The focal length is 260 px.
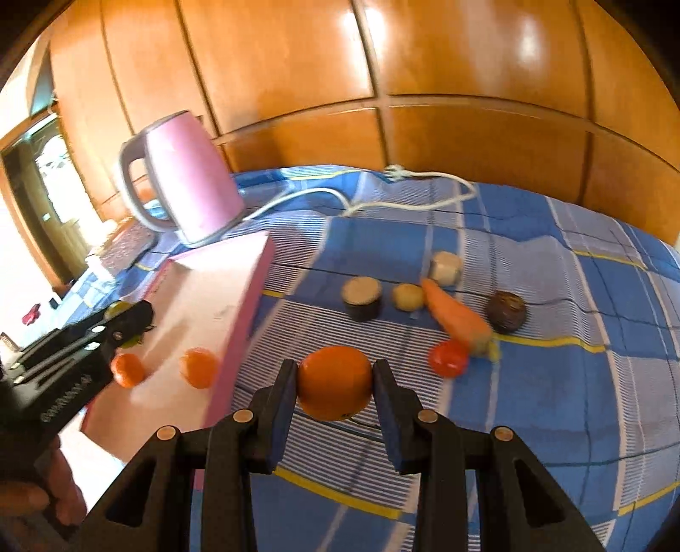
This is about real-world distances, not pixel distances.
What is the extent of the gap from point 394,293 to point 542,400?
0.538ft

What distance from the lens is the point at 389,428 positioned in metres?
0.082

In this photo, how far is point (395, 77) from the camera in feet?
1.013

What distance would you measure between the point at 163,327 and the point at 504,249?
430 mm

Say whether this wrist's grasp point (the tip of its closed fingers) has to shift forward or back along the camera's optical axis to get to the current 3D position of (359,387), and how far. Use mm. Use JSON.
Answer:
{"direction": "back", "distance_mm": 18}

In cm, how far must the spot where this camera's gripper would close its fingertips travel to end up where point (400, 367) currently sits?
8.7

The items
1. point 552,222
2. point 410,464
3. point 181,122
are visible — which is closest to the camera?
point 410,464

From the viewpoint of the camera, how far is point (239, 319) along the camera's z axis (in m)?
0.227

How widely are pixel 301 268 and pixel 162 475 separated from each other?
275mm

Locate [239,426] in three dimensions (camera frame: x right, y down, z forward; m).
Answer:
(-0.030, 0.042, 0.072)

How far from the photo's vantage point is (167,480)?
46 millimetres

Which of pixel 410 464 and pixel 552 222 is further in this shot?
pixel 552 222

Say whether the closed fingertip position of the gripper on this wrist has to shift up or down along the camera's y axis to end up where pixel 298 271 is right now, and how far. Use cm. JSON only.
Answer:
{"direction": "up", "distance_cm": 6.6}

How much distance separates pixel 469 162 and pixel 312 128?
0.299 meters

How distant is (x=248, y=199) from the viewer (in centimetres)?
51.8

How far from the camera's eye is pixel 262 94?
15.55 inches

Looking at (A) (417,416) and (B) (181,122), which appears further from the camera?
(B) (181,122)

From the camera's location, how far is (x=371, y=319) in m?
0.236

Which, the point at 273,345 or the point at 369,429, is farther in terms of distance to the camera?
the point at 273,345

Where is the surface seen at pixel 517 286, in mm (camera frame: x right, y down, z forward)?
(190, -11, 222)

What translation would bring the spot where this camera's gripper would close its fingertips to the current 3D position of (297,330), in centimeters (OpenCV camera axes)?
(-3.5, -0.5, 11.4)

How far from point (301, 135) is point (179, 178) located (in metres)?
0.251

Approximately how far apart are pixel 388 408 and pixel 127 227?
2.165 ft

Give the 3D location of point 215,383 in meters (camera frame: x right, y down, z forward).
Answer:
(-0.089, 0.065, 0.175)

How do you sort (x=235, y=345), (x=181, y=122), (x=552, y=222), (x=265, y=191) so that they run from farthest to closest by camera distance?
(x=265, y=191), (x=181, y=122), (x=552, y=222), (x=235, y=345)

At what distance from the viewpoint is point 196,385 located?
0.193 metres

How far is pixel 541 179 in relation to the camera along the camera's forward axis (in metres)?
0.322
